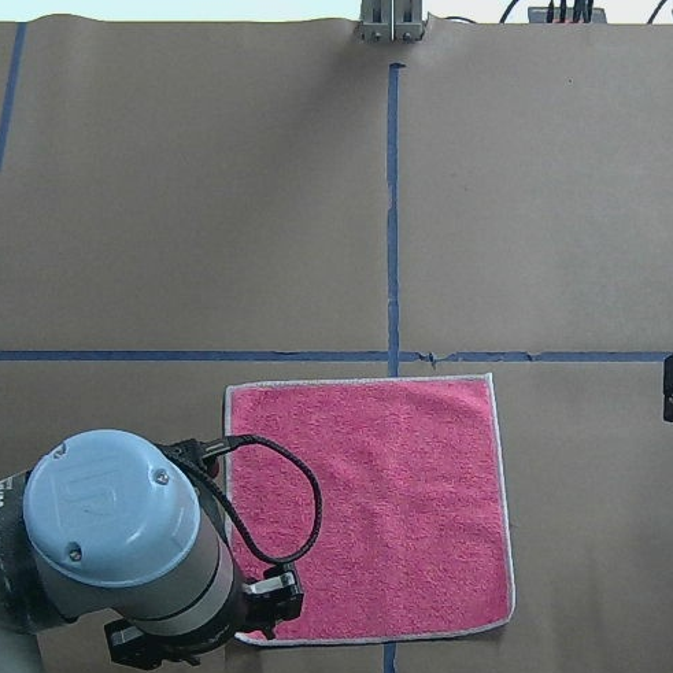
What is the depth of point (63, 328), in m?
0.902
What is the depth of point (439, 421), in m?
0.872
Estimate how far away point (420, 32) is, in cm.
102.2
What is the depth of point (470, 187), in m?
0.969
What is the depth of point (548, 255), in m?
0.938
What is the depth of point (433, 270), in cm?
93.4
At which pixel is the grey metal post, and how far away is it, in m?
(392, 10), 0.992 m
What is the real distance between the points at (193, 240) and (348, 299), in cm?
16.6
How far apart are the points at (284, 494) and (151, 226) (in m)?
0.314
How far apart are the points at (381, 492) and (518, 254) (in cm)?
28.1
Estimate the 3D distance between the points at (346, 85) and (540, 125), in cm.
21.0
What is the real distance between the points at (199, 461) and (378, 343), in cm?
29.4
